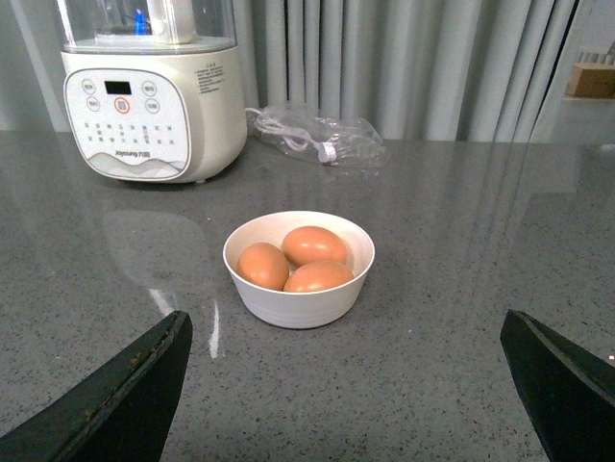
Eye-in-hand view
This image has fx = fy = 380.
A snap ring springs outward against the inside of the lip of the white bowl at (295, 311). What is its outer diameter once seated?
4.3in
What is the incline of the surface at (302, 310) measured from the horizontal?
75 degrees
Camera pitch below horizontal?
30 degrees
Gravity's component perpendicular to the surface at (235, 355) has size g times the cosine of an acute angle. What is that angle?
0 degrees
